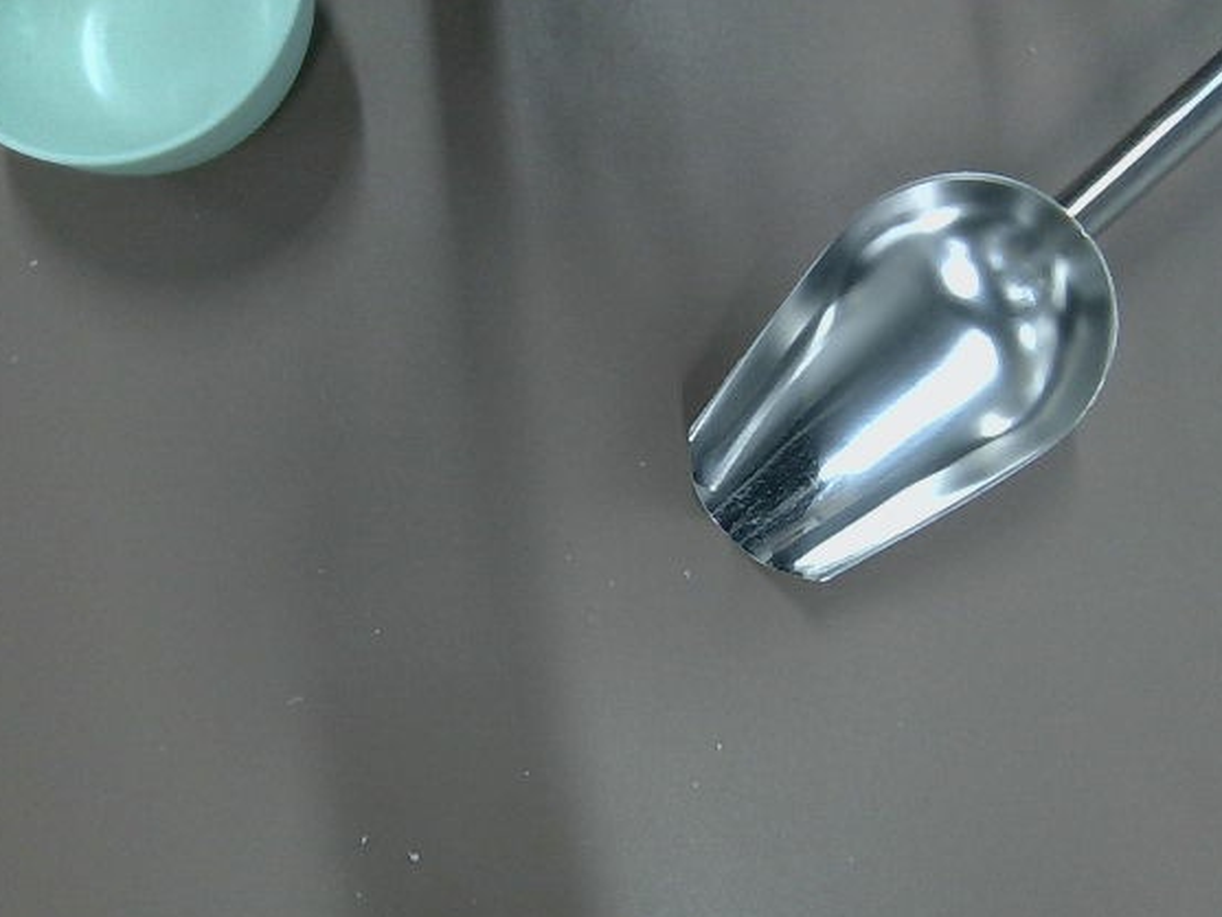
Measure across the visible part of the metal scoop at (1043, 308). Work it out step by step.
Actual size ≈ 8.3 cm
Opposite edges: (963, 174), (1096, 396)
Size in pixels = √((1096 − 963)² + (396 − 174)²) = 259 px
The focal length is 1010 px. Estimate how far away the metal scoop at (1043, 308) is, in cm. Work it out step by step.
Depth = focal length × actual size / size in pixels = 1010 × 8.3 / 259 = 32.4 cm
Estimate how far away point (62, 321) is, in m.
0.380
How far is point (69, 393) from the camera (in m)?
0.379
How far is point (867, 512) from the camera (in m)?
0.353
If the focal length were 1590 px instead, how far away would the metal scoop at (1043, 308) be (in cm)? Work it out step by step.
Depth = focal length × actual size / size in pixels = 1590 × 8.3 / 259 = 51.0 cm
